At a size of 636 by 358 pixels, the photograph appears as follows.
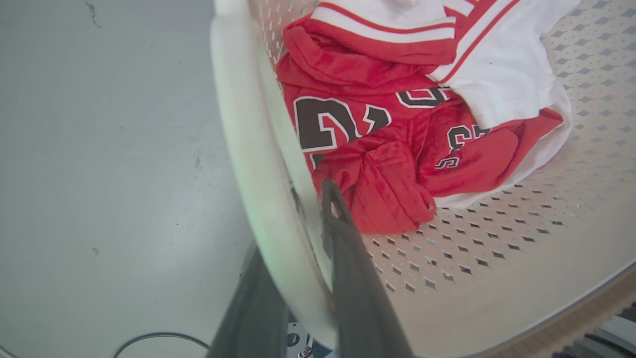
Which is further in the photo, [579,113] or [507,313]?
[579,113]

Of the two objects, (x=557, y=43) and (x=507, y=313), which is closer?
(x=507, y=313)

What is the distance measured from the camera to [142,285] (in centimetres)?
24.8

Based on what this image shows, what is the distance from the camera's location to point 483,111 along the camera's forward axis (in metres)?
0.21

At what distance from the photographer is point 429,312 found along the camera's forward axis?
0.14 metres

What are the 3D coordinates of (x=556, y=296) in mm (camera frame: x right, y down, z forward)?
(135, 72, 131)

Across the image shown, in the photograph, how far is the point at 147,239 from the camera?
0.24 m

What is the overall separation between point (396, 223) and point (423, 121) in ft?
0.32

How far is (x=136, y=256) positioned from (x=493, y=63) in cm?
38.9

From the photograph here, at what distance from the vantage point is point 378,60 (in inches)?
7.89

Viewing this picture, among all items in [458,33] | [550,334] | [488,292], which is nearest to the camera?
[550,334]

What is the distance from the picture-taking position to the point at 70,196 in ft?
0.77

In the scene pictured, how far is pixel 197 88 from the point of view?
0.768 ft

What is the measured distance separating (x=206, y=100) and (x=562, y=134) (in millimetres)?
349

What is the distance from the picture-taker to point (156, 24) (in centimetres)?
22.5

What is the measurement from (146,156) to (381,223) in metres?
0.23

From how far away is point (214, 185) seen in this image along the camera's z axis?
24.8cm

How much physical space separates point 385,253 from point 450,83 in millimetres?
157

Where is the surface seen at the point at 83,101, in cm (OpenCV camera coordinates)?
(-22.9, -6.7, 23.1)

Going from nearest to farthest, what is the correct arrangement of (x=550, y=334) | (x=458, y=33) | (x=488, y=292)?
(x=550, y=334) → (x=488, y=292) → (x=458, y=33)

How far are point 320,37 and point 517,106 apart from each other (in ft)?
0.61

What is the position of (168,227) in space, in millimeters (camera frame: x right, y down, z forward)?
(-149, 58, 243)

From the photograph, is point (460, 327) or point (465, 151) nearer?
point (460, 327)
